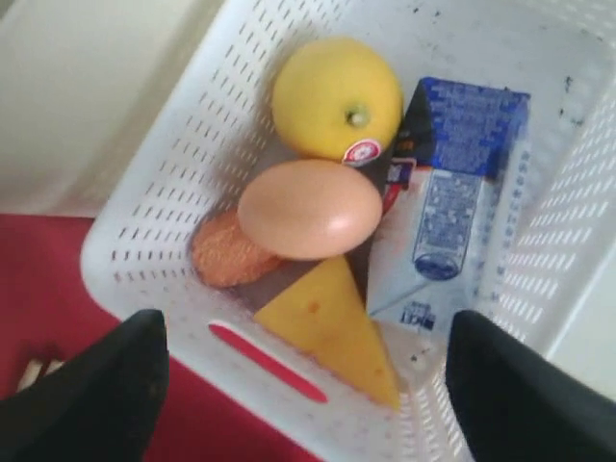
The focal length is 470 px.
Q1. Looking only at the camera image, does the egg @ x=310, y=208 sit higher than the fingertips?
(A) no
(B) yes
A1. (B)

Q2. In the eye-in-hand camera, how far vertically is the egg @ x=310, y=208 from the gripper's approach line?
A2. 0.5 inches up

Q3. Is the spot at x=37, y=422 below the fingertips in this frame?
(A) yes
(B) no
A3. (A)

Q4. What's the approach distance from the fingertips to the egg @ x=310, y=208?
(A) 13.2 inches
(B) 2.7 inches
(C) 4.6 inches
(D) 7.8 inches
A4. (B)

